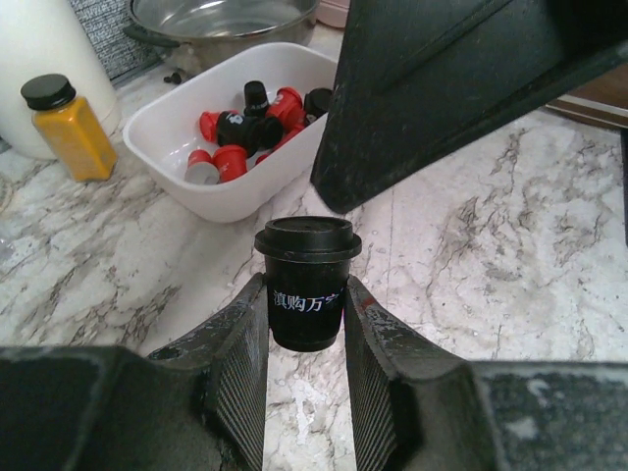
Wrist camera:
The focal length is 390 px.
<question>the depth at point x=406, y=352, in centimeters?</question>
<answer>Approx. 7.6 centimeters.</answer>
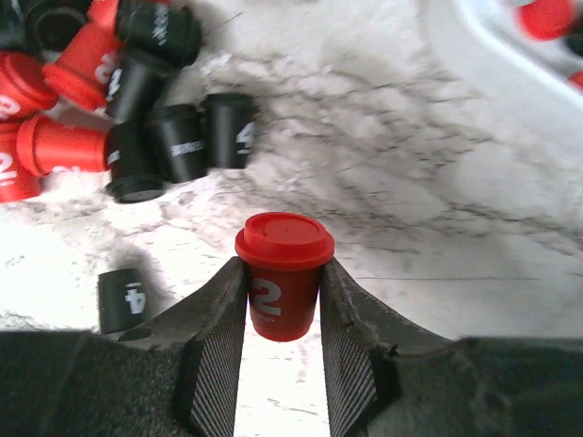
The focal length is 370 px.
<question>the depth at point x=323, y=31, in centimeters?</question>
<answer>Approx. 24.3 centimeters.</answer>
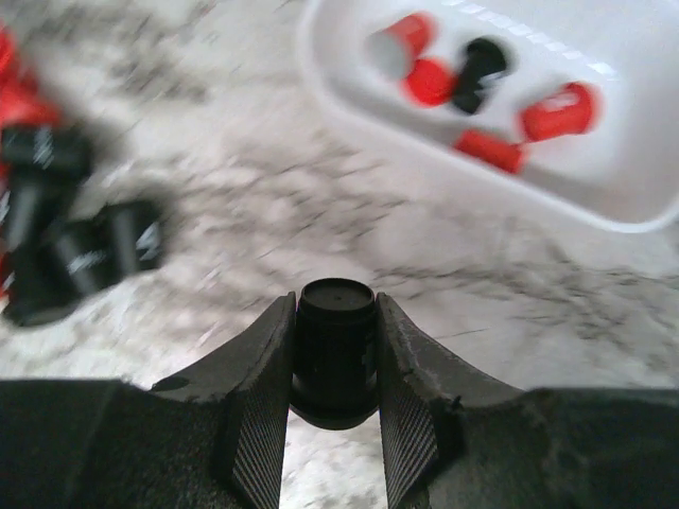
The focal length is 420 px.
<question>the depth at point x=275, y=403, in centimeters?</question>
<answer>Approx. 10.8 centimeters.</answer>
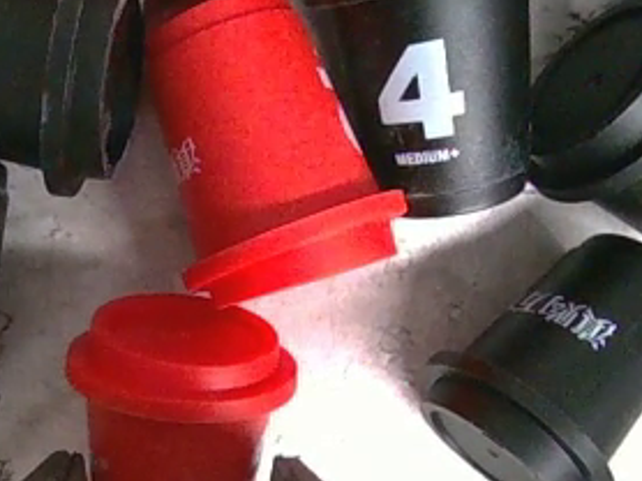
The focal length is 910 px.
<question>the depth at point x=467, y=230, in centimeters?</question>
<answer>Approx. 17.3 centimeters.</answer>
